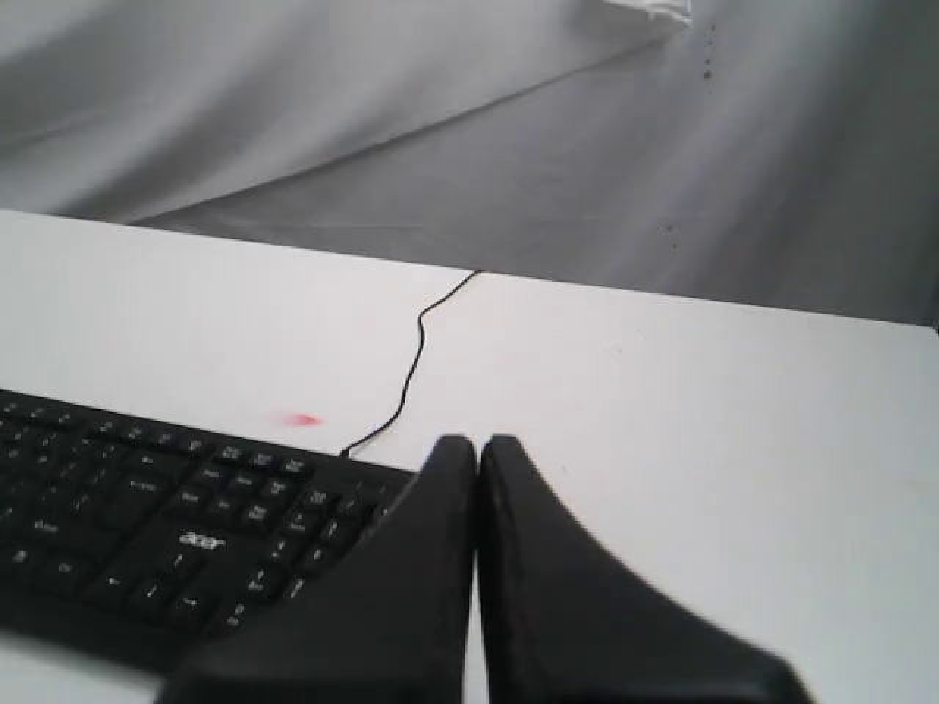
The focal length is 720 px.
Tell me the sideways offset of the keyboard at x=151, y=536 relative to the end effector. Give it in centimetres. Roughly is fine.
15 to the left
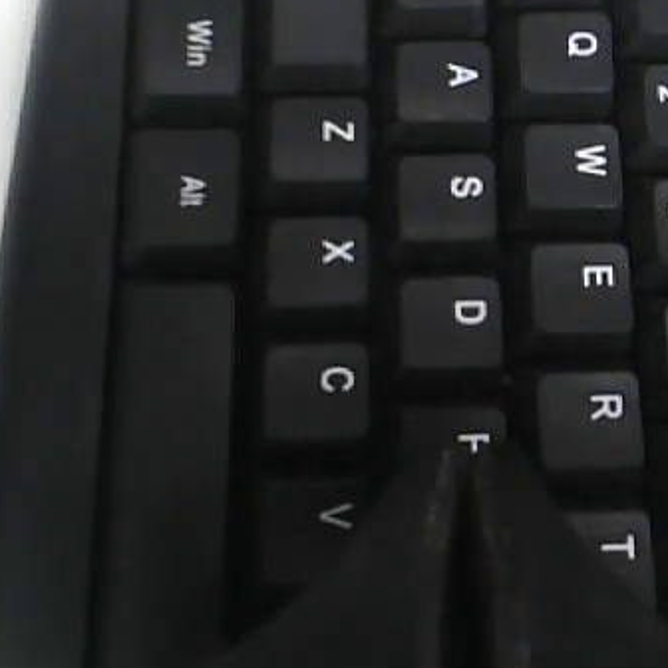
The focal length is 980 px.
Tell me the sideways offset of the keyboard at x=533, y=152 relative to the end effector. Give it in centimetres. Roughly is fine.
1 to the right
